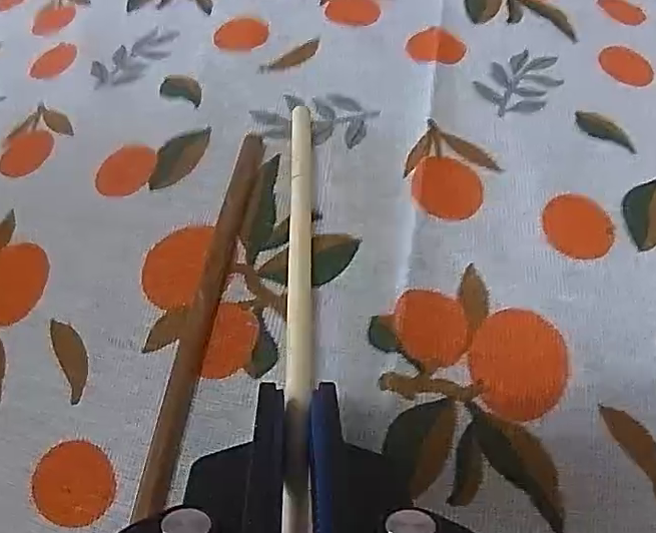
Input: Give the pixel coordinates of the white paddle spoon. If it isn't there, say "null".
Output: null
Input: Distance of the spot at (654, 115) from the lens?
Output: 178mm
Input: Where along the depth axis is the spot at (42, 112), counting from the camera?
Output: 200mm
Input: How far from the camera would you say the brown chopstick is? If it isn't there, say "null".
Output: 153mm
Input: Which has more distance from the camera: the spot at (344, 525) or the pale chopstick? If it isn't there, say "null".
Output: the pale chopstick
